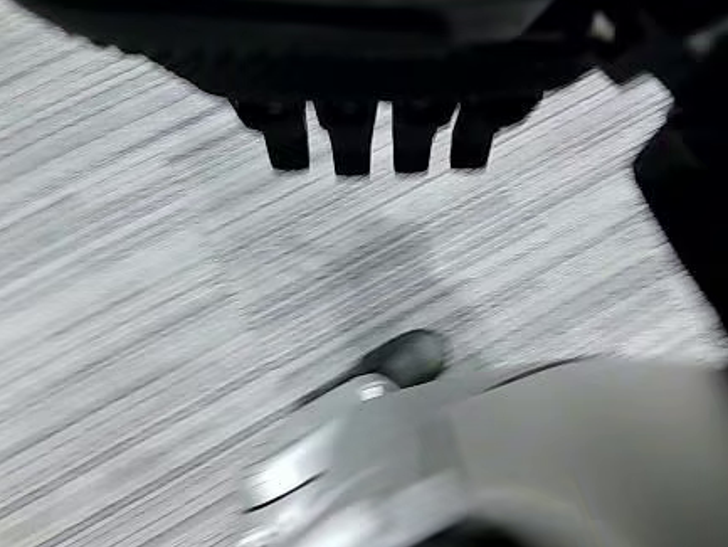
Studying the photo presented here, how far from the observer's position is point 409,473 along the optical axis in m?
0.22

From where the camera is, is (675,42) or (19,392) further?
(19,392)

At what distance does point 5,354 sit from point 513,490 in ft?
2.04

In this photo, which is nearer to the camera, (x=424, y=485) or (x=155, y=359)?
(x=424, y=485)

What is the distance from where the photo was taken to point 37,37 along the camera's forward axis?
0.62 metres

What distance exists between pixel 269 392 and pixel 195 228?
21.3 cm

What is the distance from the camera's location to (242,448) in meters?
0.60

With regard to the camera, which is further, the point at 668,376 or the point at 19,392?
the point at 19,392

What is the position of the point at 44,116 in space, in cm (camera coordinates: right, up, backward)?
(-37.9, 18.6, -61.1)

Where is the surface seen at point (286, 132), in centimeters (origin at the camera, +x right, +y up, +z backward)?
(-2.0, 3.7, -13.3)

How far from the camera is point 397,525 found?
18.0 cm

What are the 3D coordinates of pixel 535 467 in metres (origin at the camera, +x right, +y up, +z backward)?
(0.056, -0.063, -0.169)

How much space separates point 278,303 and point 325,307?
0.182 ft

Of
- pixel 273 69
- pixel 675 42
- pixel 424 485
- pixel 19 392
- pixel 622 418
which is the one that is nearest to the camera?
pixel 273 69

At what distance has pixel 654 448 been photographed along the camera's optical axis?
0.15m

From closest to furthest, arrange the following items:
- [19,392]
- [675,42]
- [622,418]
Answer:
[675,42] < [622,418] < [19,392]

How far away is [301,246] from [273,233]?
3.8 cm

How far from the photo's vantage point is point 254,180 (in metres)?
0.62

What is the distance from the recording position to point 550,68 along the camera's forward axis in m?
0.06

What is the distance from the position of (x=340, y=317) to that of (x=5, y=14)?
545mm

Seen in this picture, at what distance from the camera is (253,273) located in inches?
24.04

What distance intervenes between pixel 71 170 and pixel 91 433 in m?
0.30

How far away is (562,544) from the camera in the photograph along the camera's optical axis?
0.445 ft
